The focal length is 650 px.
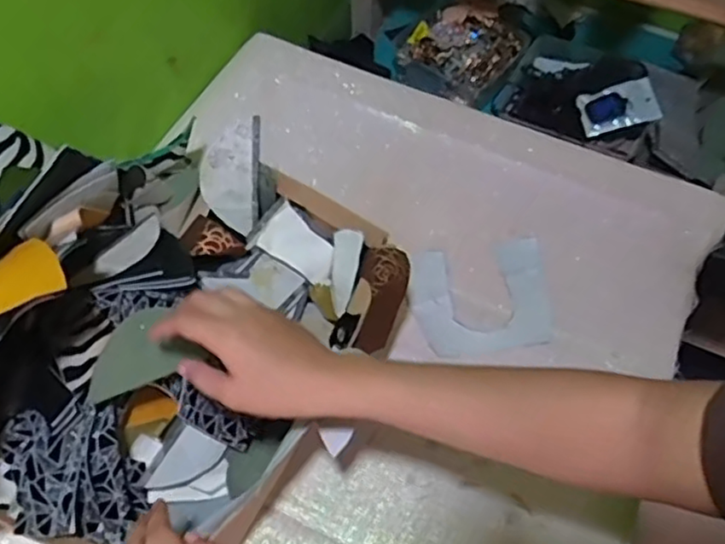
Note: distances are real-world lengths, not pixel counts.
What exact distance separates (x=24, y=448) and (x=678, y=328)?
59.5 centimetres

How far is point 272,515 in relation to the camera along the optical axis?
0.550 metres

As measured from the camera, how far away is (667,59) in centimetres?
102.8

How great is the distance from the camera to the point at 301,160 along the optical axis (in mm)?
737

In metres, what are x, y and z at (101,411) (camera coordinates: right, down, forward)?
(-0.192, 0.103, 0.478)

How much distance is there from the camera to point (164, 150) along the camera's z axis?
626 mm

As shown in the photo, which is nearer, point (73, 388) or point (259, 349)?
point (259, 349)

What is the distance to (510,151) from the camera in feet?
2.423

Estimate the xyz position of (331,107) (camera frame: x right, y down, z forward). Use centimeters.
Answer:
(-3.7, -19.7, 77.5)

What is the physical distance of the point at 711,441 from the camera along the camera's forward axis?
0.325 meters

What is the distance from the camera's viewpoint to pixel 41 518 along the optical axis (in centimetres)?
43.8

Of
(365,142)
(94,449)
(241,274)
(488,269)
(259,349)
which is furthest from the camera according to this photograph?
(365,142)

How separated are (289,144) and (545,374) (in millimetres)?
441

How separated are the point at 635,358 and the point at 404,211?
27.6cm

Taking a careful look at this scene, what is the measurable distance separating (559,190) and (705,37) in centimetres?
44.6

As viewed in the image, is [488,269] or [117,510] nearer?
[117,510]

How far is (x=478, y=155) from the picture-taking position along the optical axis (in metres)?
0.737

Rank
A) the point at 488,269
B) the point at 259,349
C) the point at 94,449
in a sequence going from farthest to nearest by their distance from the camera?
1. the point at 488,269
2. the point at 94,449
3. the point at 259,349

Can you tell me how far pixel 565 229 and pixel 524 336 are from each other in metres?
0.139

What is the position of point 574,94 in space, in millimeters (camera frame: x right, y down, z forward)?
(295, -247, 901)

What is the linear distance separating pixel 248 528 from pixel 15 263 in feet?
0.920

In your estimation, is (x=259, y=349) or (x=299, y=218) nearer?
(x=259, y=349)

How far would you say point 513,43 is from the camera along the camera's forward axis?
94.0cm
